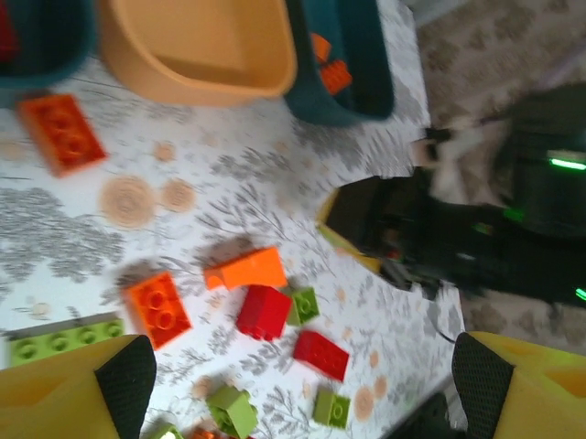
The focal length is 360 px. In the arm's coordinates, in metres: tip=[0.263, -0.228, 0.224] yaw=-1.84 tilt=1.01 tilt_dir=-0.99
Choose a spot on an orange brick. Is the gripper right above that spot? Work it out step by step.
Orange brick: at (247, 270)
Spot straight below the gripper: (80, 325)
Offset right in the picture ≈ 0.117 m
Offset up in the picture ≈ 0.041 m
Picture right, in the arm's axes = (cos(yaw), sin(yaw)) = (cos(-1.84), sin(-1.84)) = (-0.266, -0.964)
Picture up, in the arm's axes = (-sin(yaw), cos(yaw)) = (0.964, -0.266)
Move = offset right × picture right + offset up × picture up = 0.117 × (-0.266, -0.964) + 0.041 × (0.964, -0.266) = (0.008, -0.124) m
Goal = tip + move = (0.263, -0.228) + (0.008, -0.124) = (0.271, -0.352) m
Distance to move = √(0.008² + (-0.124)²) = 0.124 m
Lined up (within 0.02 m)? 0.124 ≥ 0.02, so no
